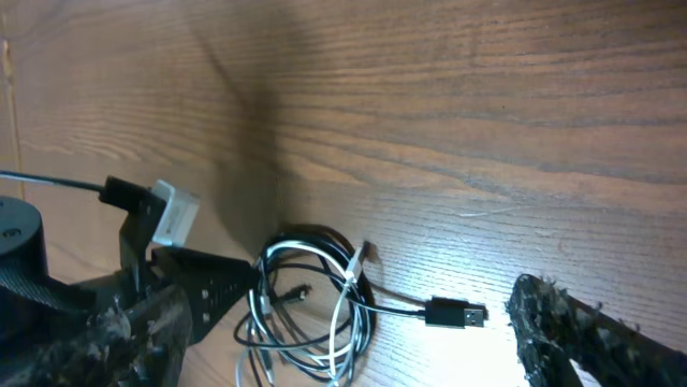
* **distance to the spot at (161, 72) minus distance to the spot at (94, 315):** 19.0 cm
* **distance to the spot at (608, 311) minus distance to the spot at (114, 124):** -29.9 cm
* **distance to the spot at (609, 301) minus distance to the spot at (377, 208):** -7.7 cm
